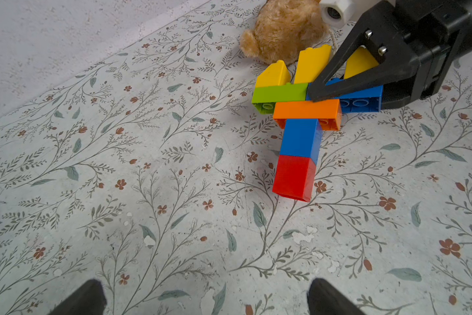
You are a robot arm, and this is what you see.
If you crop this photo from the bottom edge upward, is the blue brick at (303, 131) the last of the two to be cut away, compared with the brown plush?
No
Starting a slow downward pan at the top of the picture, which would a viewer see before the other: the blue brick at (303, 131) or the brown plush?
The brown plush
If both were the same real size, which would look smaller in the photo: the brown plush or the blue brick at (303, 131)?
The brown plush
